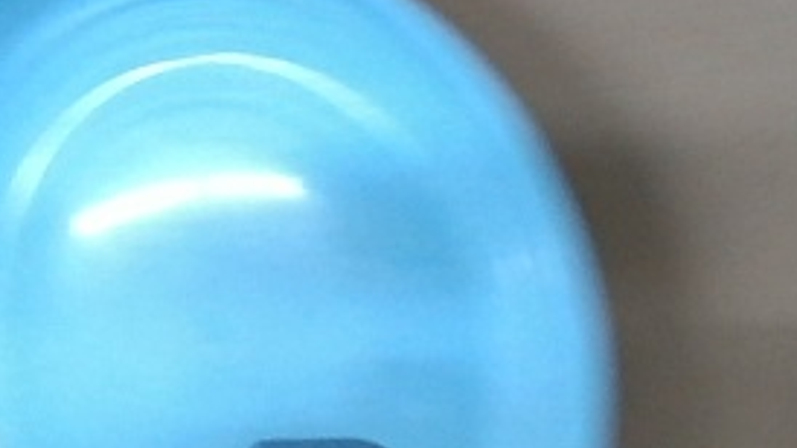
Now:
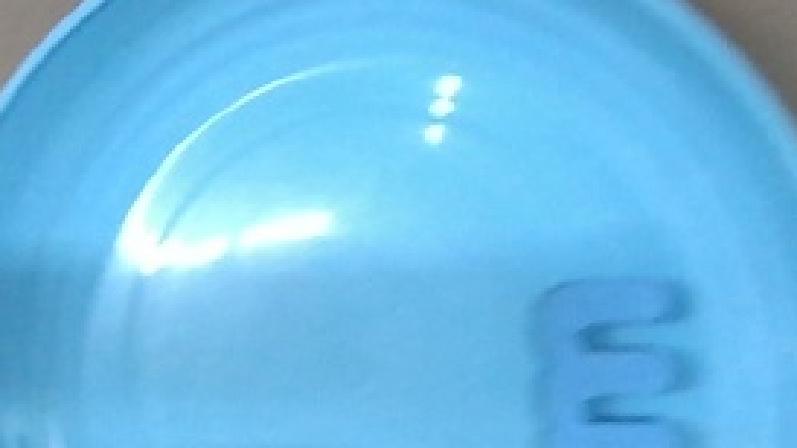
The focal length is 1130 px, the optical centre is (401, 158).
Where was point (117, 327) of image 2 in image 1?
[16, 312]
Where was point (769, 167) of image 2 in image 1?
[486, 107]
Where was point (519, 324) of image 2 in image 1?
[328, 266]
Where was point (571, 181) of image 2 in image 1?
[349, 137]
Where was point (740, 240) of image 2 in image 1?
[484, 171]
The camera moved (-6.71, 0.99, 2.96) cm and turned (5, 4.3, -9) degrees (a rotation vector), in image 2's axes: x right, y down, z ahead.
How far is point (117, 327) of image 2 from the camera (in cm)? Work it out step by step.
Match in image 1: (16, 312)
Lens distortion: small
Corrected for the turn = (16, 312) rotated by (-5, -4.3, 9) degrees = (-116, 348)
Shift in x = -116 - 117 = -233 px
Pixels from centre = -116 - 401 = -517 px
Depth = (focal length × move right - pixels from centre × move ahead) / shift = (1130 × (-6.71) - (-517) × 2.96) / (-233) = (-7582.3 - (-1530.32)) / (-233) = -6051.98 / (-233) = 26.0 cm
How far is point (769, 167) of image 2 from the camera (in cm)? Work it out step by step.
Match in image 1: (486, 107)
Lens distortion: small
Corrected for the turn = (486, 107) rotated by (-5, -4.3, 9) degrees = (401, 213)
Shift in x = 401 - 769 = -368 px
Pixels from centre = 401 - 401 = 0 px
Depth = (focal length × move right - pixels from centre × move ahead) / shift = (1130 × (-6.71) - 0 × 2.96) / (-368) = (-7582.3 - 0) / (-368) = -7582.3 / (-368) = 20.6 cm
